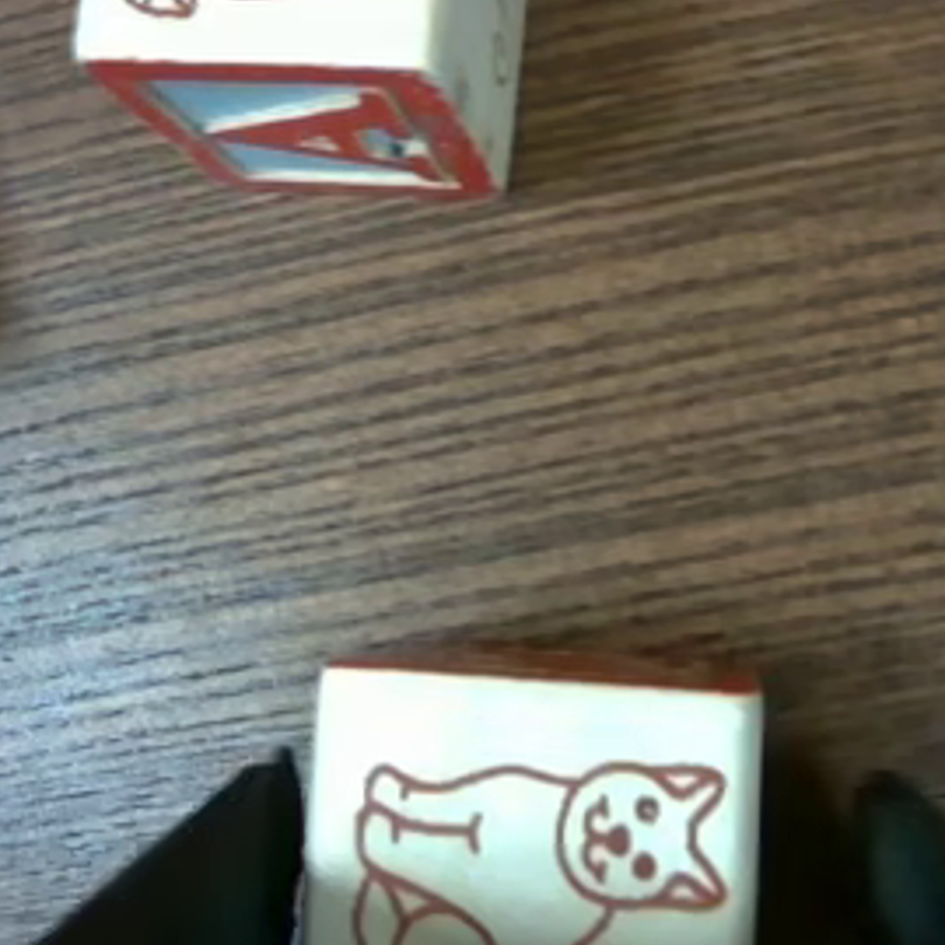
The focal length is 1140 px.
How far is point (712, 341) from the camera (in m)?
0.111
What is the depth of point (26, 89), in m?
0.124
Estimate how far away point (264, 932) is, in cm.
8.3
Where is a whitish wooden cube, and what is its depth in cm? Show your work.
Position in the image: (533, 789)
Edges: (309, 848), (757, 848)
Apparent size = 757 - 309 = 448 px
Real size ~ 3.0 cm
Depth = focal length * real size / apparent size = 1140 * 3.0 / 448 = 7.6 cm
